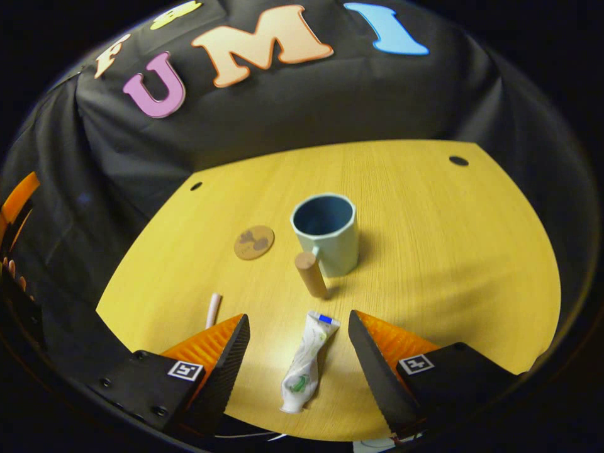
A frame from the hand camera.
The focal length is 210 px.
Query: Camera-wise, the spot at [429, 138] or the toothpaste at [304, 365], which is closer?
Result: The toothpaste at [304, 365] is the nearer one.
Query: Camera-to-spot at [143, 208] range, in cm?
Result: That's 76.7 cm.
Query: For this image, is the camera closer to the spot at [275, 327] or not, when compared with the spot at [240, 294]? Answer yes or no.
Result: Yes
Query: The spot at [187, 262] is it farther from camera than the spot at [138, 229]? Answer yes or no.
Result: No
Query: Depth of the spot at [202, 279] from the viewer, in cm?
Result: 32.6 cm or so.
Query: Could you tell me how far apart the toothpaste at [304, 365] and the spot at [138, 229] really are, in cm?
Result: The distance is about 105.7 cm.
